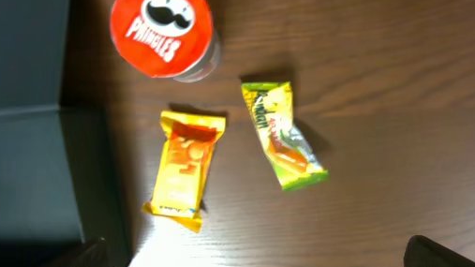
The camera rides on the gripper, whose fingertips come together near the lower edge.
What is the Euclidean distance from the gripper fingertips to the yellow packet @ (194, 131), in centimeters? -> 23.1 centimeters
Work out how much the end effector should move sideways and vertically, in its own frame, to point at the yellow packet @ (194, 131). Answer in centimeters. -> 6.1 centimeters left and 4.3 centimeters down
